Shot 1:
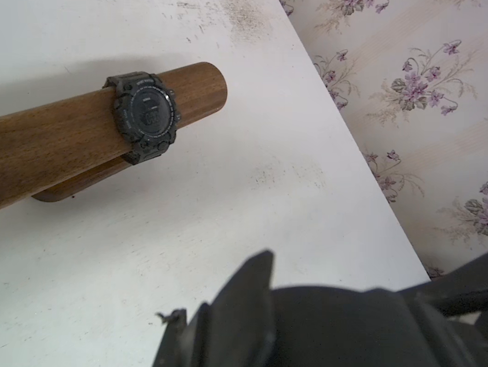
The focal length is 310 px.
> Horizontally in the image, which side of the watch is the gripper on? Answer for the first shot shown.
right
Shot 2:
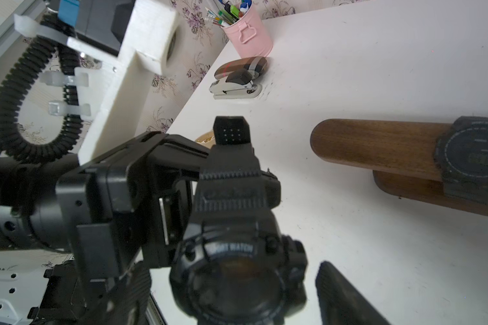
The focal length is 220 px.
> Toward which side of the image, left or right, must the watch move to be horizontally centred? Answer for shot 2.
left
